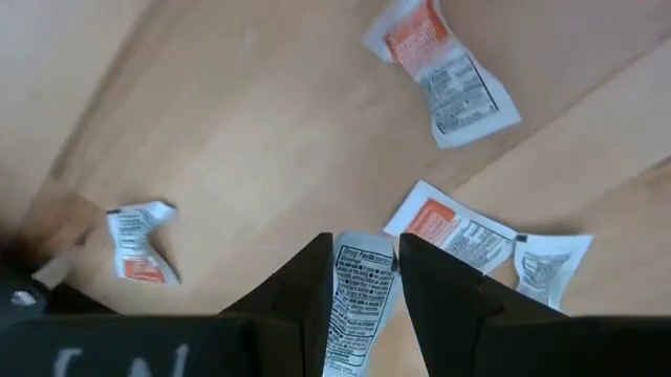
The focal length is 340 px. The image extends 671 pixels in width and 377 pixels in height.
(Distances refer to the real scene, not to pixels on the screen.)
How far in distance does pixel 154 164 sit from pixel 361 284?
114mm

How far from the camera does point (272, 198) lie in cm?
16.4

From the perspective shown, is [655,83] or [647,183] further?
[647,183]

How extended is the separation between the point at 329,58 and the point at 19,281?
0.653 ft

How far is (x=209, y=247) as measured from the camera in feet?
0.612

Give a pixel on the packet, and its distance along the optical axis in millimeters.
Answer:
[365, 257], 108 millimeters

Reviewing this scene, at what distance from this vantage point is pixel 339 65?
0.424 ft

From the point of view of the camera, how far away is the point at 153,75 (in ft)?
0.447

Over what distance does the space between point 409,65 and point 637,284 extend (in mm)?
176

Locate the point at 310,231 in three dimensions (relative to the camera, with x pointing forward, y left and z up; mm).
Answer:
(173, 14, -21)

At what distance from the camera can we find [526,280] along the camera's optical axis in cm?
18.0

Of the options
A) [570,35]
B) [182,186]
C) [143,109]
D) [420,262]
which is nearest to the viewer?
[420,262]

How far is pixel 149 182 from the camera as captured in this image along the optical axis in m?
0.166

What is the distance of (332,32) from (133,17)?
0.245 ft

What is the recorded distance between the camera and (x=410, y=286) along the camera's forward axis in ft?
0.310

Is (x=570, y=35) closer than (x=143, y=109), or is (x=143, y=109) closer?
(x=570, y=35)

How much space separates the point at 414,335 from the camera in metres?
0.214

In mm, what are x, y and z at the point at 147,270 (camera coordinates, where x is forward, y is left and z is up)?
(200, 113, -47)
